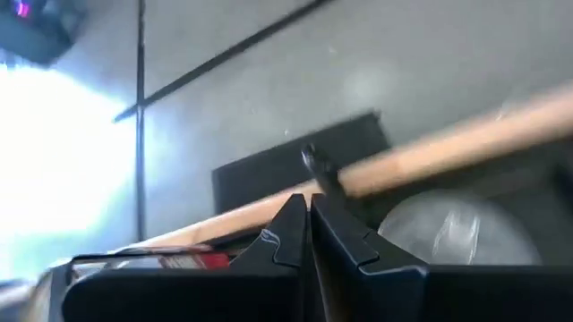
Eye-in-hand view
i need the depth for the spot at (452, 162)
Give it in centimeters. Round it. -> approximately 20 cm
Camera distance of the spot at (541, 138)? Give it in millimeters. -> approximately 179 mm
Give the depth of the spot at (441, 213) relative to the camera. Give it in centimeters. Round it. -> approximately 18 cm
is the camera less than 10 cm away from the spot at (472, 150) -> no
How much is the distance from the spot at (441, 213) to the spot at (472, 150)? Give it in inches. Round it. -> approximately 2 in
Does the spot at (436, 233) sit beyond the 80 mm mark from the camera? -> yes
